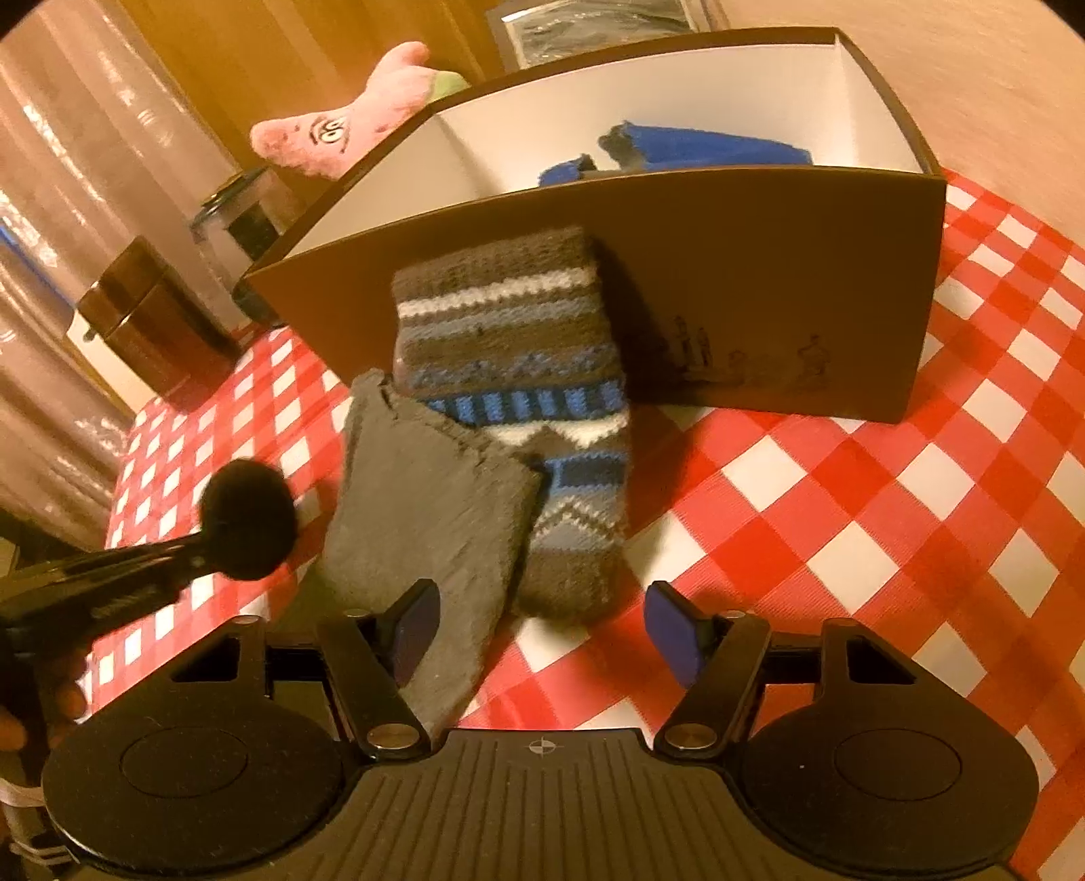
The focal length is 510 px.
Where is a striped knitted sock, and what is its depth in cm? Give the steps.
Pixel: (516, 366)
Opposite edges: (476, 247), (571, 621)
Size in pixels = √((571 - 476)² + (621 - 247)²) = 386 px
Physical size ≈ 14.5 cm
Depth = focal length × physical size / size in pixels = 510 × 14.5 / 386 = 19.2 cm
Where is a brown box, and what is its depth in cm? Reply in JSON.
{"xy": [780, 285], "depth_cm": 15.0}
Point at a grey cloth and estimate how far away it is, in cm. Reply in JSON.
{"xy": [435, 516], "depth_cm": 19.5}
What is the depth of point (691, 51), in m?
0.249
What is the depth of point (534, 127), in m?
0.351
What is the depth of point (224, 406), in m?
0.437
